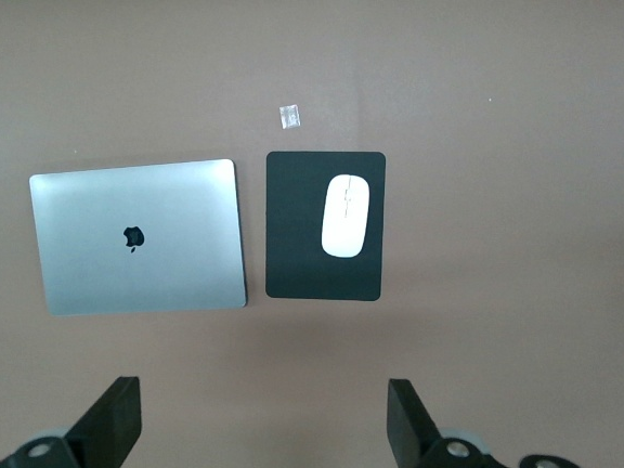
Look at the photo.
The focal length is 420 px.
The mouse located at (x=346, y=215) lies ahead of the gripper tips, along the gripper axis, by 428 millimeters.
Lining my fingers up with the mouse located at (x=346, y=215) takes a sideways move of 86 millimeters right.
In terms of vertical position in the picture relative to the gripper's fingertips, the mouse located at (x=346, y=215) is further up.
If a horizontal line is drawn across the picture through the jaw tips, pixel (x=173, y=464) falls below it.
